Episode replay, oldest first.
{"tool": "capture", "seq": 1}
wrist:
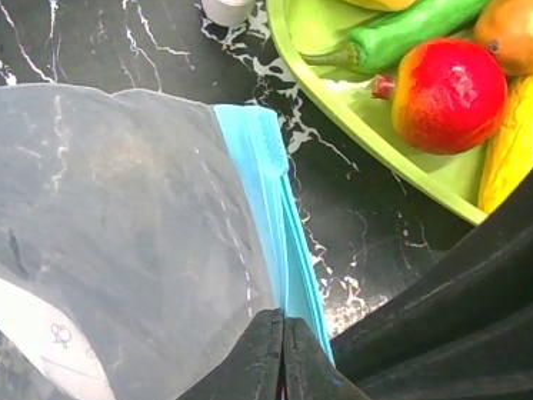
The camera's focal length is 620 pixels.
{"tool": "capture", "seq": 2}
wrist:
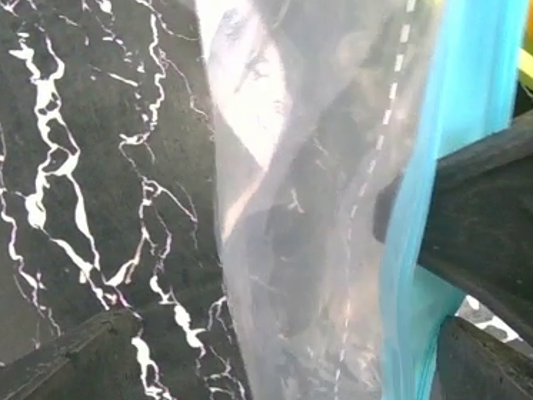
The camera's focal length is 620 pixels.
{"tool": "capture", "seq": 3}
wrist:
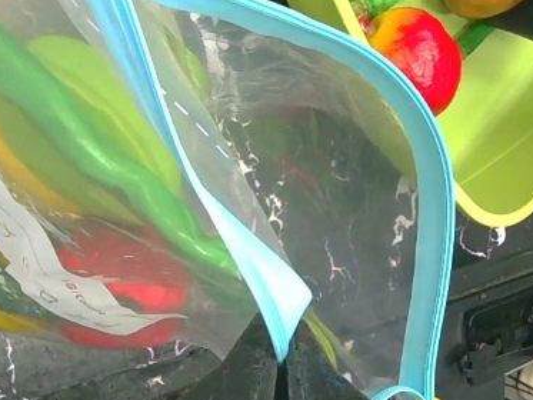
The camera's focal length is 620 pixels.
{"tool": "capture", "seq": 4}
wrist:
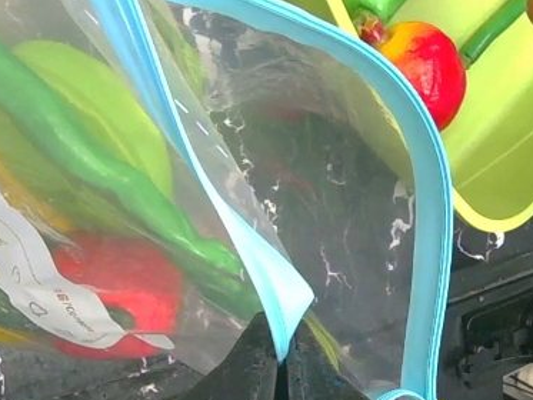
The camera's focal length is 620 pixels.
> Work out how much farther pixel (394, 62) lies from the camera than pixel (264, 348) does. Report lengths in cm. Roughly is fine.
Around 26 centimeters, I think.
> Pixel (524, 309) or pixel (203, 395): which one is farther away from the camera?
Pixel (524, 309) lies farther out.
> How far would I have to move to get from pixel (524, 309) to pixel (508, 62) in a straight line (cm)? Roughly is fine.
The distance is about 22 centimeters.
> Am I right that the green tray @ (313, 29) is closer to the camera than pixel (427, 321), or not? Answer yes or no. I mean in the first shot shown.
no
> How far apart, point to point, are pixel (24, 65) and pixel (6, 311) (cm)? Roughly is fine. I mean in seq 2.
My estimate is 15 centimeters.
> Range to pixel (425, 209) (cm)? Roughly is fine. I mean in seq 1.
Around 44 centimeters.
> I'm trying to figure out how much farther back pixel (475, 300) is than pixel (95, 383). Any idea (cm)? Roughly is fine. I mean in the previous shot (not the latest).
Approximately 16 centimeters.
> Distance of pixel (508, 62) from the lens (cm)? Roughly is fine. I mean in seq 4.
Roughly 51 centimeters.
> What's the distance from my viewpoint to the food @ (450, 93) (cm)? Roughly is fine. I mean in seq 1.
About 38 centimeters from the camera.
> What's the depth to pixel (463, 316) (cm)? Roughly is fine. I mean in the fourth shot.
Depth: 52 centimeters.
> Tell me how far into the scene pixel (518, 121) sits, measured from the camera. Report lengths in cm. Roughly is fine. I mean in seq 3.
Somewhere near 50 centimeters.
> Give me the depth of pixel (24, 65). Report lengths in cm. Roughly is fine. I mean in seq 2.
Close to 39 centimeters.
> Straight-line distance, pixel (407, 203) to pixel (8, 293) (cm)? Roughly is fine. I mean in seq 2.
They're about 33 centimeters apart.
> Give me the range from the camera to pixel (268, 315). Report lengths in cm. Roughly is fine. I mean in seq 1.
Estimated at 14 centimeters.
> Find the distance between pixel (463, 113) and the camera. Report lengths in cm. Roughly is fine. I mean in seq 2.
Roughly 11 centimeters from the viewpoint.
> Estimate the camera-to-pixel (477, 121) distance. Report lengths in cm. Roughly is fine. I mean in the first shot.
Estimated at 38 centimeters.
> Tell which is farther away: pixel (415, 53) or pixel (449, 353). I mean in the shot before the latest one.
The more distant is pixel (449, 353).
